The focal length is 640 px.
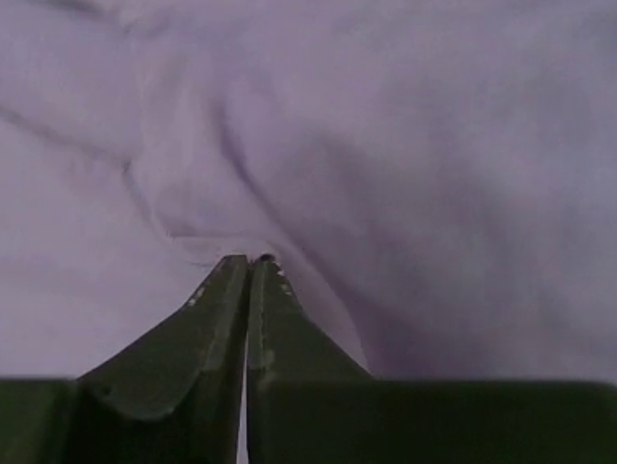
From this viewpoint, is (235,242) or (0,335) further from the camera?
(0,335)

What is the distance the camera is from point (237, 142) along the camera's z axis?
186 mm

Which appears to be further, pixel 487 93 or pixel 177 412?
pixel 487 93

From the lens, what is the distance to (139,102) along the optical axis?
0.194 metres

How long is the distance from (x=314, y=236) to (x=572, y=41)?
0.085m

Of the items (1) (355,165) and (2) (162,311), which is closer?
(1) (355,165)

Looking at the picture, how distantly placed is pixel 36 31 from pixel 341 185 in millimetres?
111

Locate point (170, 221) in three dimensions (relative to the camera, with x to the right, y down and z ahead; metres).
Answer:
(-0.043, -0.003, 0.199)

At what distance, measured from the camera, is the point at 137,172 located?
0.655 ft

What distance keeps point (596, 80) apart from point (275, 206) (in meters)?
0.091

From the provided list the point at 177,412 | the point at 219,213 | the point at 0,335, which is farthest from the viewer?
the point at 0,335

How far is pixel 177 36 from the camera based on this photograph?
183 millimetres

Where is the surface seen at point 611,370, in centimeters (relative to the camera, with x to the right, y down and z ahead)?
(8.2, 3.8, 17.9)

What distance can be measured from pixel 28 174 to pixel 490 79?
0.151 meters

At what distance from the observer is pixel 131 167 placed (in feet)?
0.661

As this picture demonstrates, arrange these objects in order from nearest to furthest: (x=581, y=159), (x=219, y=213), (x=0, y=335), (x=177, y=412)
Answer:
(x=177, y=412) → (x=581, y=159) → (x=219, y=213) → (x=0, y=335)

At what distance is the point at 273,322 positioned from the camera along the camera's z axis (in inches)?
4.16

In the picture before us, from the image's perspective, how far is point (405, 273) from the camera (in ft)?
0.608

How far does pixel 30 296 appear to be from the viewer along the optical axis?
0.225m

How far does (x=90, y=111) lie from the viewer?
201mm

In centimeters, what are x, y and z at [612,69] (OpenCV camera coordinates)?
(7.5, -4.0, 15.8)

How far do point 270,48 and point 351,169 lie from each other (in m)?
0.041

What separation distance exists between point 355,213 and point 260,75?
0.048 metres
